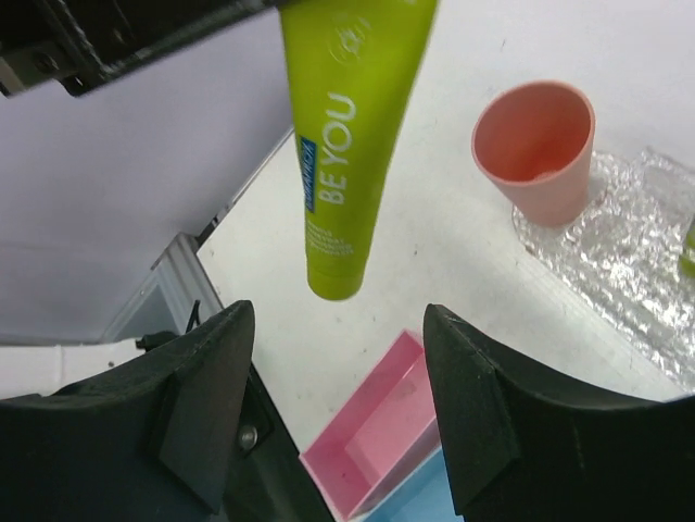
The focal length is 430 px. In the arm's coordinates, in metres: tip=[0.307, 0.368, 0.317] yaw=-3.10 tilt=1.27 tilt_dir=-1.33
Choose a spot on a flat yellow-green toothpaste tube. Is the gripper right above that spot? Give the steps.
Flat yellow-green toothpaste tube: at (342, 141)
Where the gripper would land: (521, 375)
Gap right in the image: about 0.016 m, after correcting for the viewing angle (in raw pixels, the point is left of the landing spot)
Gap up in the image: about 0.052 m
Image right, in the arm's axes = (cos(yaw), sin(yaw)) = (cos(-3.10), sin(-3.10)) = (-0.999, -0.042)
Image up, in the arm's axes = (-sin(yaw), cos(yaw)) = (0.042, -0.999)
Move = gap right * image right + gap up * image up = 0.016 * (-0.999, -0.042) + 0.052 * (0.042, -0.999) = (-0.014, -0.053) m
Goal = tip + move = (0.307, 0.368) + (-0.014, -0.053) = (0.293, 0.315) m
Length of the move = sqrt((-0.014)^2 + (-0.053)^2) = 0.055 m
Lined up (within 0.02 m)? 0.055 >= 0.02, so no
